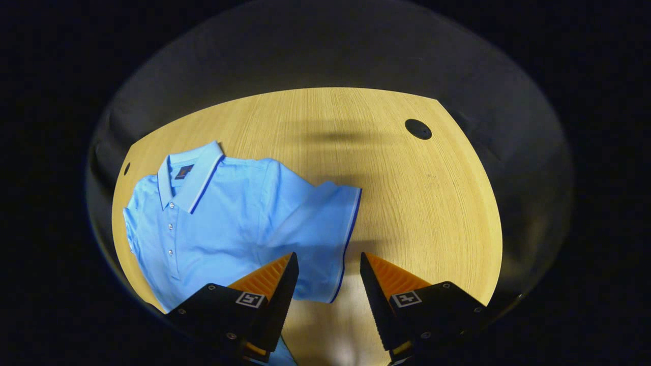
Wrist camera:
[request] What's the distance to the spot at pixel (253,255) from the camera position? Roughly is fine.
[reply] 0.15 m
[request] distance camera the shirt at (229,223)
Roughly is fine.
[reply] 0.16 m
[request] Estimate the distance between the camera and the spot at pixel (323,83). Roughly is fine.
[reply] 0.26 m
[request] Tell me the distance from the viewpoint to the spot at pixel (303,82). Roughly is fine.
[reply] 0.25 m
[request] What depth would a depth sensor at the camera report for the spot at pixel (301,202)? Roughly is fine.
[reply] 0.18 m
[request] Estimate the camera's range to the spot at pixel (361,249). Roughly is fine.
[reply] 0.16 m
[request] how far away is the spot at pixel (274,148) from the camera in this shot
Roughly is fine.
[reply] 0.21 m
